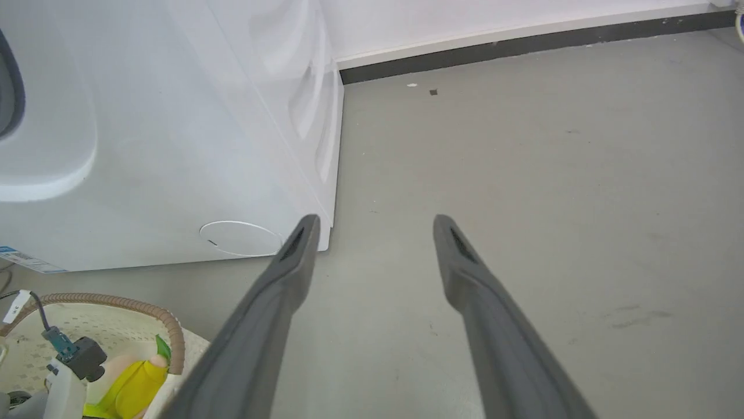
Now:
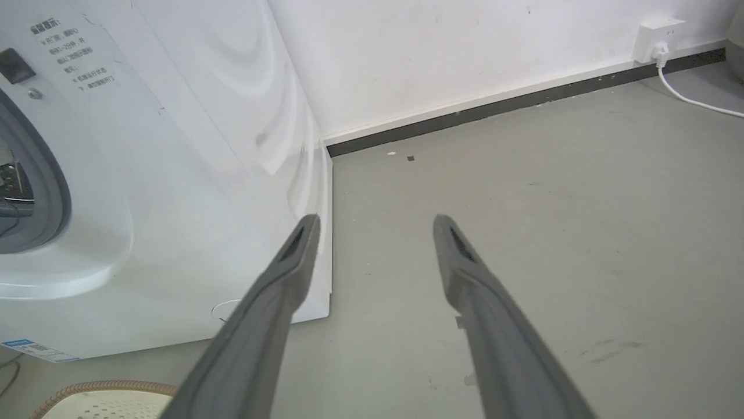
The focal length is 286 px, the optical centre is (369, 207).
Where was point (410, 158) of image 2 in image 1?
[433, 92]
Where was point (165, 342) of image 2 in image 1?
[154, 262]
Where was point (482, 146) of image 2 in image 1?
[517, 85]
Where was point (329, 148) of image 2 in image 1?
[342, 72]
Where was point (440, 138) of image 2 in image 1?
[470, 72]
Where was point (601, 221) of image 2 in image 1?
[643, 180]
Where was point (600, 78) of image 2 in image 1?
[664, 20]
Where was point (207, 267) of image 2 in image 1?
[190, 177]
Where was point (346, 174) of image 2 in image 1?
[359, 104]
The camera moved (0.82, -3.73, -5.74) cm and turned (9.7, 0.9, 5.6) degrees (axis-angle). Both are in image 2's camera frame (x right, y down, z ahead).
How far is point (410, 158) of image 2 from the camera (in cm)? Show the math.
Same point in image 1: (433, 92)
Lens distortion: small
Corrected for the turn = (433, 92) rotated by (-9.7, -0.9, -5.6) degrees = (416, 140)
Shift in y = 140 - 158 = -18 px
Pixels from centre = 140 - 207 = -67 px
Depth = (focal length × move down - pixels from centre × move ahead) / shift = (286 × (-3.73) - (-67) × (-5.74)) / (-18) = (-1066.78 - 384.58) / (-18) = -1451.36 / (-18) = 80.6 cm
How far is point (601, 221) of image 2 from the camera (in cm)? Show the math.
Same point in image 1: (643, 180)
Lens distortion: too large to triangulate
Depth ≈ 52.7 cm
